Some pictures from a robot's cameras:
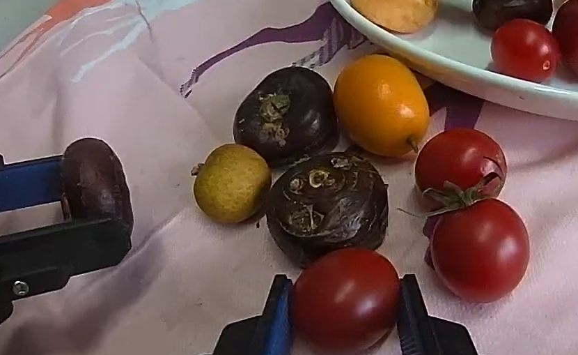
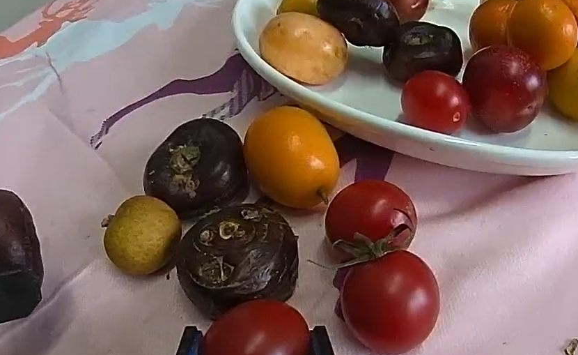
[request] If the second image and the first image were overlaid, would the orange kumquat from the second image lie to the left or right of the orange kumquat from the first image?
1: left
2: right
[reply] 1
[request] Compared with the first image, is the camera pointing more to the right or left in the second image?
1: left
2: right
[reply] 2
